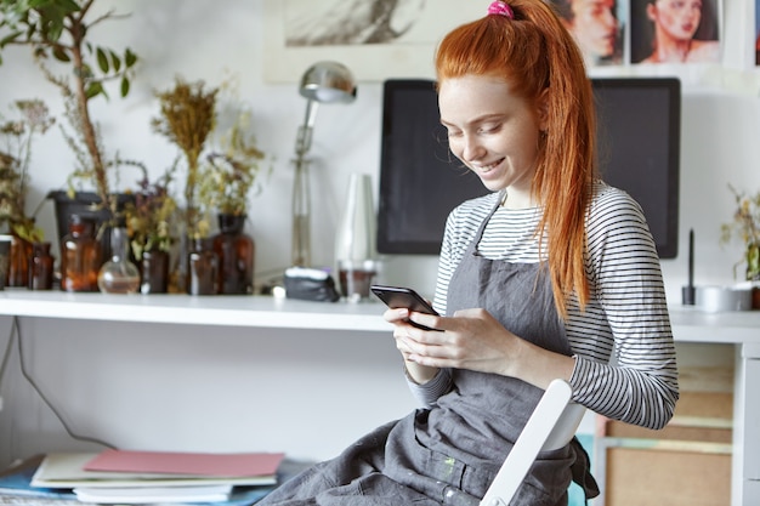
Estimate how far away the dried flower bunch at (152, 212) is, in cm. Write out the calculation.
Endpoints: (146, 174), (163, 250)
Real size ≈ 17.8 cm
Size in pixels = √((163 − 146)² + (250 − 174)²) = 78 px
Focal length ≈ 960 px
Depth = focal length × real size ÷ size in pixels = 960 × 17.8 ÷ 78 = 219.1 cm
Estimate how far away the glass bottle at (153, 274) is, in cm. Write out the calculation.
Endpoints: (155, 248), (154, 293)
Real size ≈ 10.1 cm
Size in pixels = √((155 − 154)² + (293 − 248)²) = 45 px
Depth = focal length × real size ÷ size in pixels = 960 × 10.1 ÷ 45 = 215.5 cm
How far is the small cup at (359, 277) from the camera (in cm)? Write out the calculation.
Endpoints: (337, 274), (376, 274)
Real size ≈ 8.5 cm
Size in pixels = 376 − 337 = 39 px
Depth = focal length × real size ÷ size in pixels = 960 × 8.5 ÷ 39 = 209.2 cm
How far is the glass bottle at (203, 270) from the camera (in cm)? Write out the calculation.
Endpoints: (203, 237), (201, 295)
Real size ≈ 12.8 cm
Size in pixels = √((203 − 201)² + (295 − 237)²) = 58 px
Depth = focal length × real size ÷ size in pixels = 960 × 12.8 ÷ 58 = 211.9 cm
